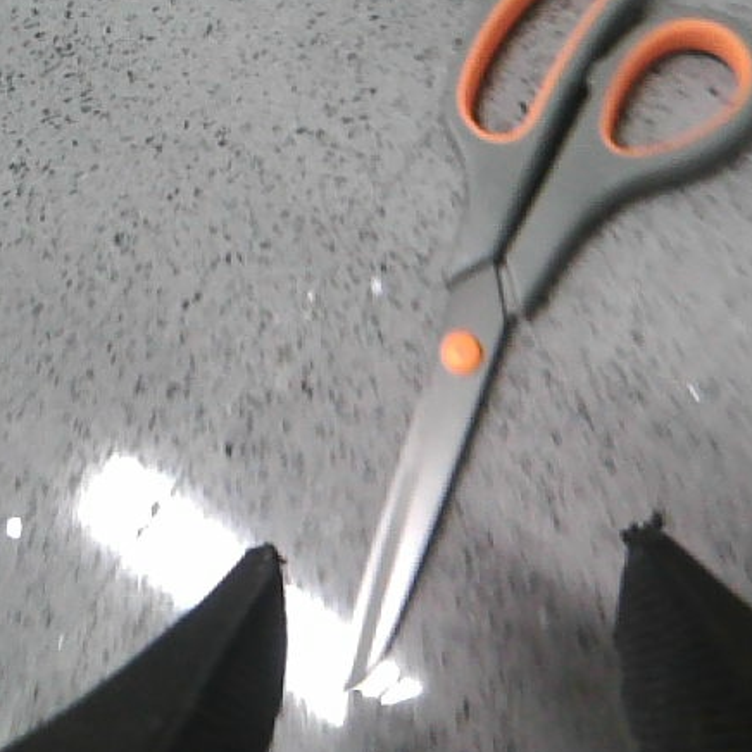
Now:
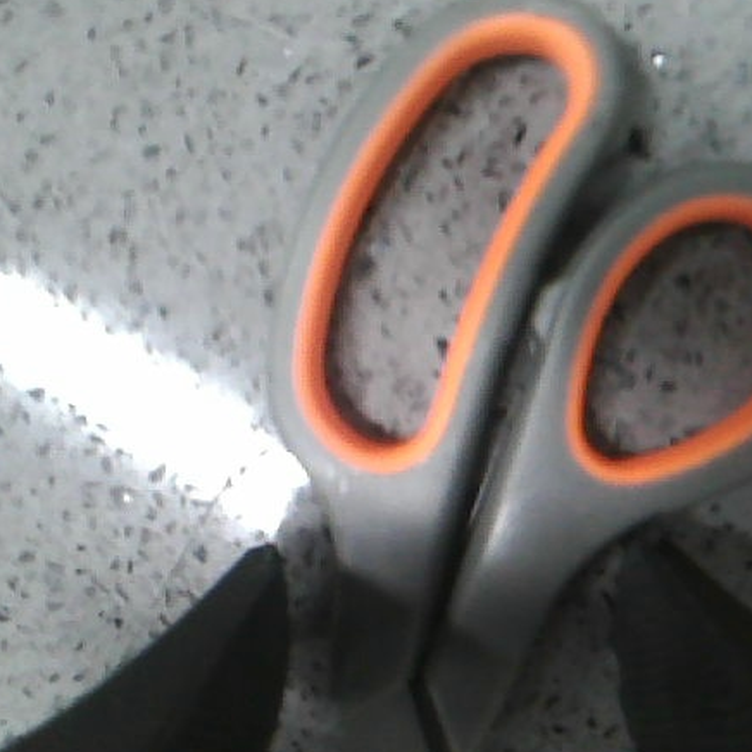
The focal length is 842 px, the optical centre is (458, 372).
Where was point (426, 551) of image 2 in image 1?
[516, 183]
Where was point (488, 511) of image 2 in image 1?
[553, 169]
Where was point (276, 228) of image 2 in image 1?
[452, 45]
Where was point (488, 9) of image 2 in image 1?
out of view
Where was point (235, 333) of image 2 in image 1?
[422, 94]
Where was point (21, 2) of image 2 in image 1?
out of view
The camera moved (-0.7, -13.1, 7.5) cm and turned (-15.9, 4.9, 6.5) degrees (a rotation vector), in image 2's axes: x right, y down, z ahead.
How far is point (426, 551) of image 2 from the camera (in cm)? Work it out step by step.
Same point in image 1: (516, 183)
Lens distortion: small
Without the rotation = (516, 183) rotated by (15.9, -4.9, -6.5) degrees = (408, -87)
Shift in y = -87 - 551 = -638 px
Pixels from centre = -87 - 372 = -459 px
Depth = (focal length * move down - pixels from centre * move ahead) / shift = (842 * (-13.1) - (-459) * 7.5) / (-638) = (-11030.2 - (-3442.5)) / (-638) = -7587.7 / (-638) = 11.9 cm
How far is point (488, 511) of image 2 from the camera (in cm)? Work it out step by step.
Same point in image 1: (553, 169)
Lens distortion: small
Without the rotation = (553, 169) rotated by (15.9, -4.9, -6.5) degrees = (447, -108)
Shift in y = -108 - 511 = -619 px
Pixels from centre = -108 - 372 = -480 px
Depth = (focal length * move down - pixels from centre * move ahead) / shift = (842 * (-13.1) - (-480) * 7.5) / (-619) = (-11030.2 - (-3600)) / (-619) = -7430.2 / (-619) = 12.0 cm
